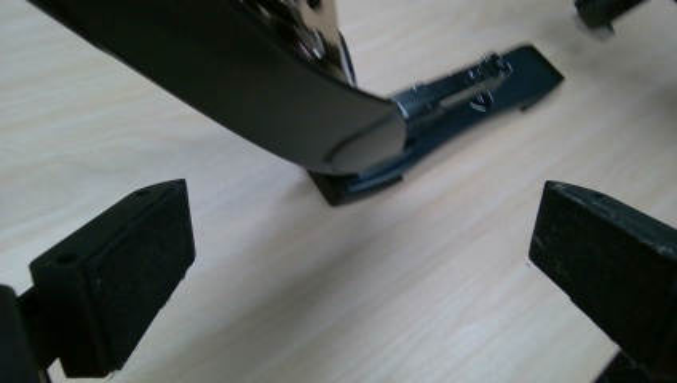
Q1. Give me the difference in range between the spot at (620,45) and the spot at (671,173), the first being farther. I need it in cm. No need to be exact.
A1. 7 cm

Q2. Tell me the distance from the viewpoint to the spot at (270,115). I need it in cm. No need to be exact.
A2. 9 cm

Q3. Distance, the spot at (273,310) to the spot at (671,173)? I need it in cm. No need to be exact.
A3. 33 cm

